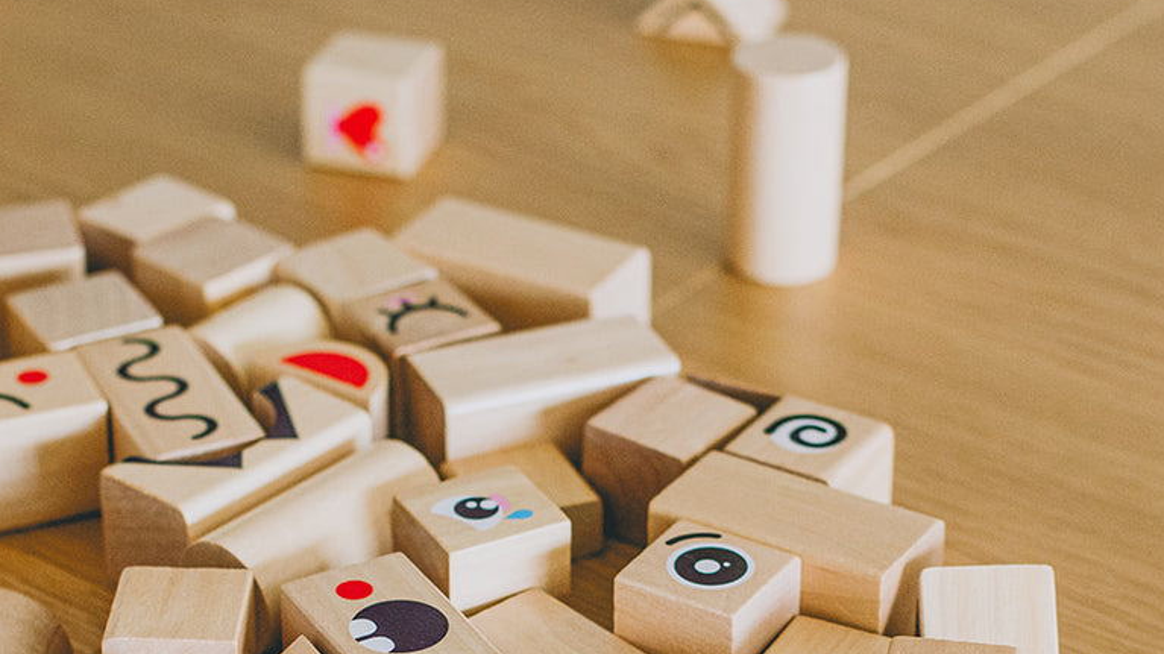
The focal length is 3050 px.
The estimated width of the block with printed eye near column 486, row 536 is 2.8 cm.
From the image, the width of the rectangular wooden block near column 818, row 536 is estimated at 2.4 cm.
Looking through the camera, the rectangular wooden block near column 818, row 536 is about 60.2 cm away.
